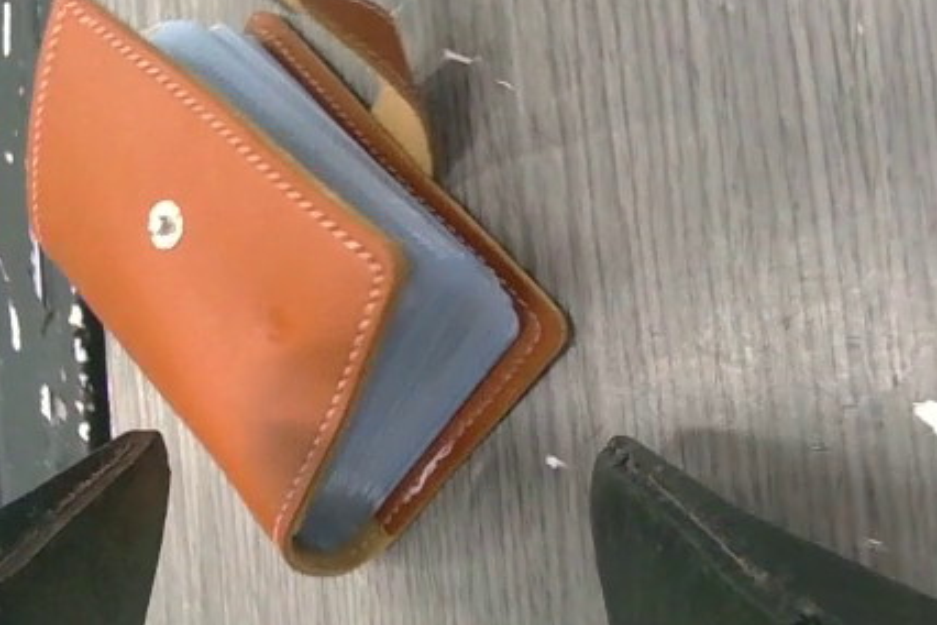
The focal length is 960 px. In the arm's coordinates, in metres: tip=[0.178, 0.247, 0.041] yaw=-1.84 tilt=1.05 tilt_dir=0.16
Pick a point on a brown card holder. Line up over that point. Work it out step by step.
Brown card holder: at (236, 276)
Spot straight below the gripper: (471, 444)
Offset right in the picture ≈ -0.025 m
Offset up in the picture ≈ 0.029 m
Picture right, in the arm's axes = (cos(yaw), sin(yaw)) = (cos(-1.84), sin(-1.84)) = (-0.266, -0.964)
Picture up, in the arm's axes = (-sin(yaw), cos(yaw)) = (0.964, -0.266)
Move = offset right * picture right + offset up * picture up = -0.025 * (-0.266, -0.964) + 0.029 * (0.964, -0.266) = (0.035, 0.016) m
New position = tip + move = (0.178, 0.247) + (0.035, 0.016) = (0.213, 0.263) m
Length of the move = sqrt(0.035^2 + 0.016^2) = 0.038 m
Lined up before moving (within 0.02 m)? 0.038 >= 0.02, so no
